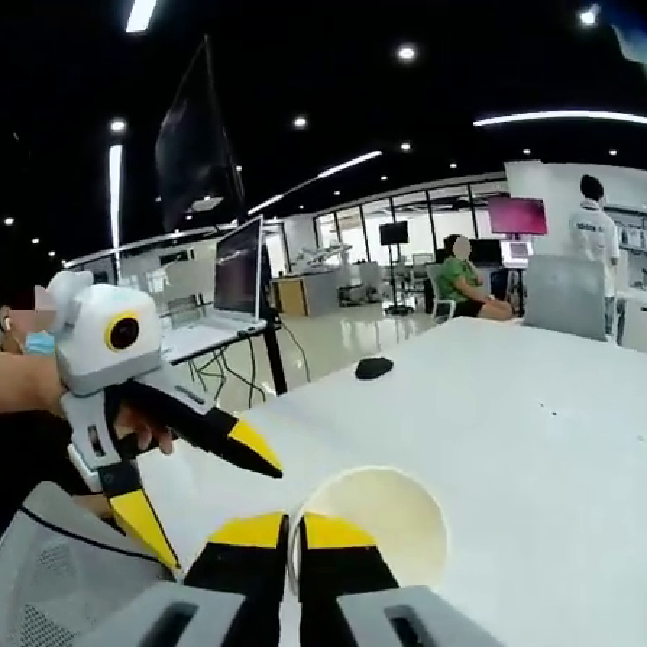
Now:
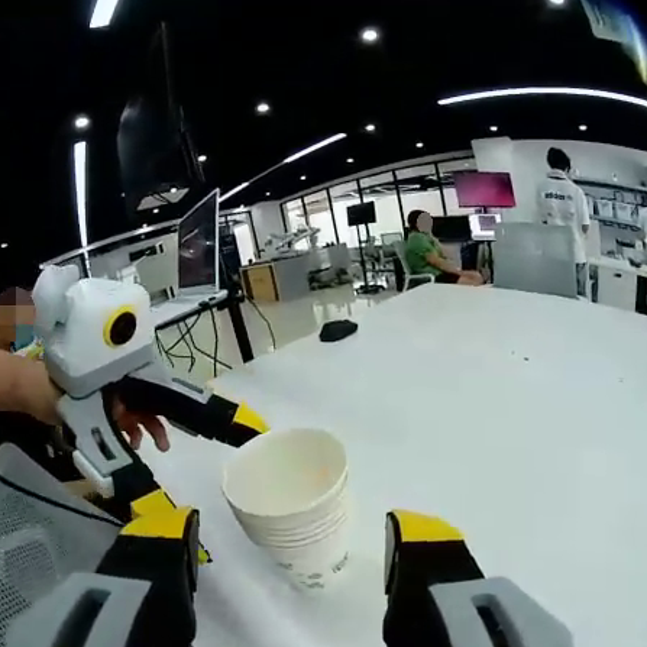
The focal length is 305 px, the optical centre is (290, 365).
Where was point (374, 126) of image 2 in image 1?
[409, 145]
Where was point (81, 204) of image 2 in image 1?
[115, 206]
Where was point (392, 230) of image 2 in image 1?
[424, 251]
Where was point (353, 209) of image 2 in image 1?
[386, 228]
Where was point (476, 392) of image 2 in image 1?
[503, 445]
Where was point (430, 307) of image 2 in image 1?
[462, 345]
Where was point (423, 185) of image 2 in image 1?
[455, 206]
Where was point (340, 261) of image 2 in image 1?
[371, 279]
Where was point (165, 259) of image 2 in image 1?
[196, 266]
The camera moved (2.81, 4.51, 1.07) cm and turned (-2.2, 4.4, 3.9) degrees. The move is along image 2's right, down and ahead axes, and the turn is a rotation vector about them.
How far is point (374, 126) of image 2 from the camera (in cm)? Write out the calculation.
Match in image 1: (409, 145)
Lens distortion: too large to triangulate
Depth ≈ 311.9 cm
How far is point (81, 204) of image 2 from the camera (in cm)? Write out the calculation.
Match in image 1: (115, 206)
Lens distortion: too large to triangulate
Depth ≈ 311.9 cm
